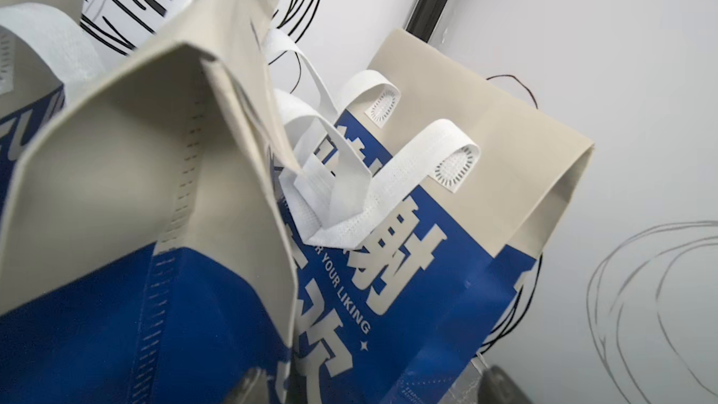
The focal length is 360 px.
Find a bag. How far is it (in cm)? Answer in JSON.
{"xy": [418, 247], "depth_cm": 22.0}
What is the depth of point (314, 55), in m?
0.531
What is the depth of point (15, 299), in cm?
8.1
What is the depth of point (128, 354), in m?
0.122
